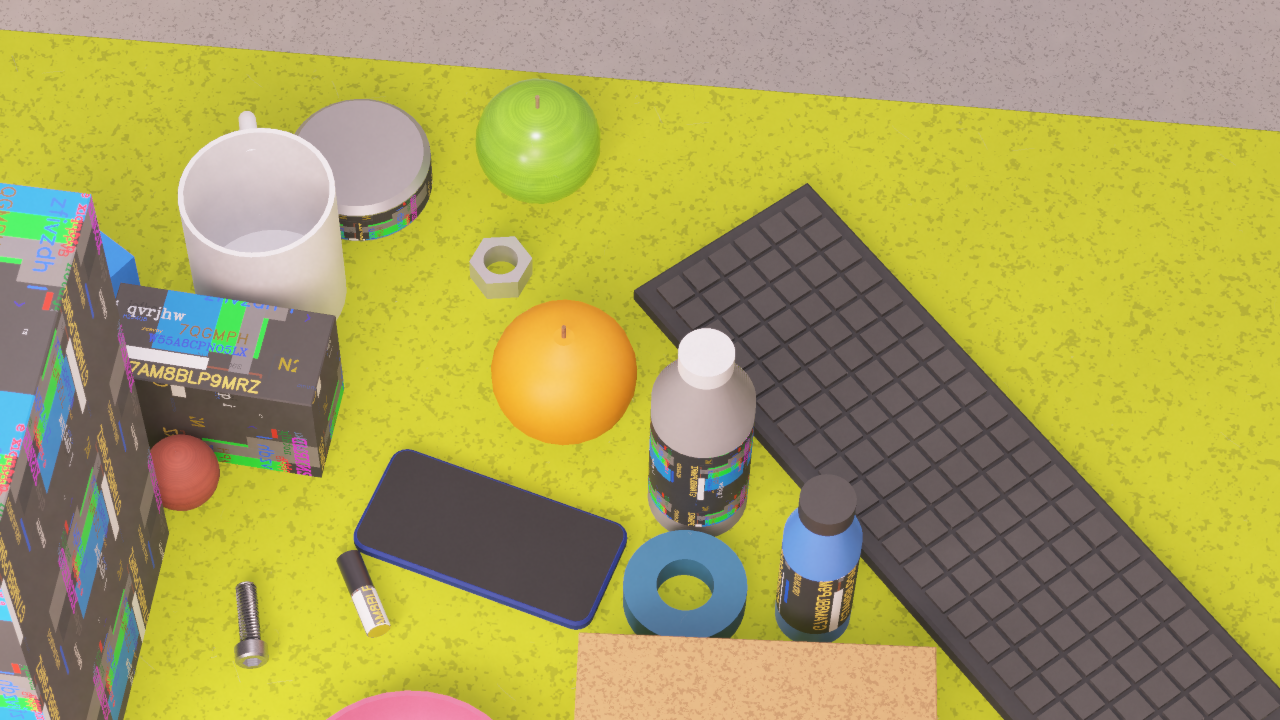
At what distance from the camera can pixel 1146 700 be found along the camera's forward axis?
1.724 m

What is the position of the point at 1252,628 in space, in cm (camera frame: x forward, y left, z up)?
(176.4, -34.1, -14.9)

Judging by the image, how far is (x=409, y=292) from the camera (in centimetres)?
187.1

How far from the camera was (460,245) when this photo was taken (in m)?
1.889

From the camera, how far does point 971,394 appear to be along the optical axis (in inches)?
71.68

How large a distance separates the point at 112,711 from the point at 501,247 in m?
0.369

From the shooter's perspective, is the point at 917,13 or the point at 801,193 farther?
the point at 917,13

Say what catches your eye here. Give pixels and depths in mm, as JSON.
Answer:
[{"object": "box", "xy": [235, 376], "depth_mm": 1744}, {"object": "mug", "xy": [263, 213], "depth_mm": 1872}]

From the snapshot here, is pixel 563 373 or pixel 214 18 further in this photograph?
pixel 214 18

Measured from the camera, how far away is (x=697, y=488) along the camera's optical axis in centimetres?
173.8

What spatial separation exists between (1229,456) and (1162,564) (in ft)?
0.302

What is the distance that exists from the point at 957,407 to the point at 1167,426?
124 millimetres

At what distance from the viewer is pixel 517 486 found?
1.803 metres

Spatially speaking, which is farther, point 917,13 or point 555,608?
point 917,13

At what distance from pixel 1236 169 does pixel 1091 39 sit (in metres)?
1.078

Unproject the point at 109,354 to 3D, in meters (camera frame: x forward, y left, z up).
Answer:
(1.578, 0.264, 0.003)

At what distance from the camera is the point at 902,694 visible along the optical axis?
1679 mm

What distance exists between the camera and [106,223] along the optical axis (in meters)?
1.893
